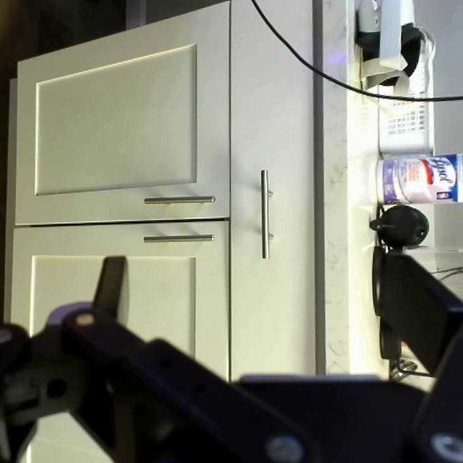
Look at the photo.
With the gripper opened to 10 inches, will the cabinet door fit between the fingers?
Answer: No
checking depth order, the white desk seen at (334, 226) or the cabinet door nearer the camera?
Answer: The white desk
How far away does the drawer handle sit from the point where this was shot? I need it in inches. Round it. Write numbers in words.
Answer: Thirty-two inches
